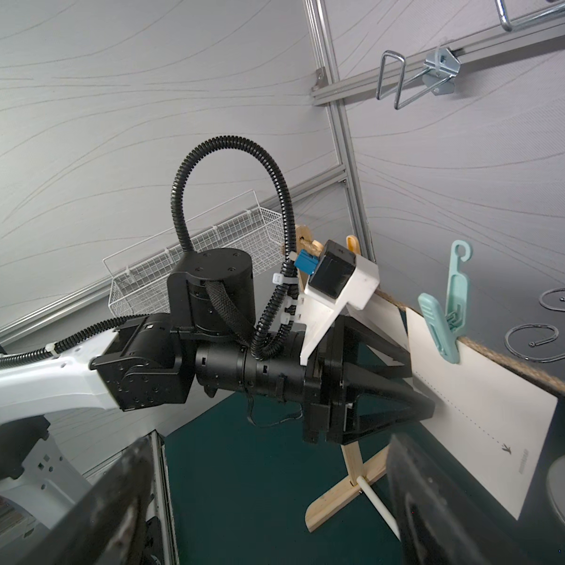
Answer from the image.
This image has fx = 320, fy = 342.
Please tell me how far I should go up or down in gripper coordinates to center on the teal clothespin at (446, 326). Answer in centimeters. Down 3.0 centimeters
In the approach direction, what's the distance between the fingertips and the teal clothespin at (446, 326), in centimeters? 10.6 centimeters
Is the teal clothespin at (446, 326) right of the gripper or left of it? Right
